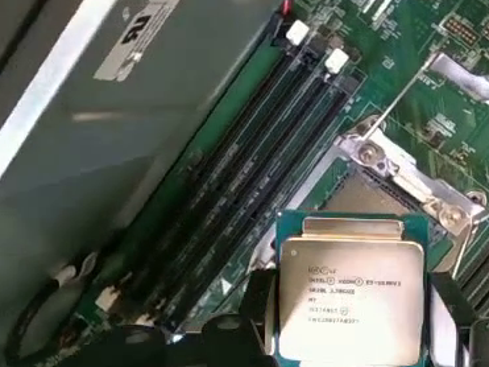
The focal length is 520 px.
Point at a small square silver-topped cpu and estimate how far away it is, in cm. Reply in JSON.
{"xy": [352, 292], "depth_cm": 14.0}
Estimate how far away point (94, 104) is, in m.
0.136
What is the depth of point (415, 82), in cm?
23.3
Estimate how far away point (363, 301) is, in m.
0.139
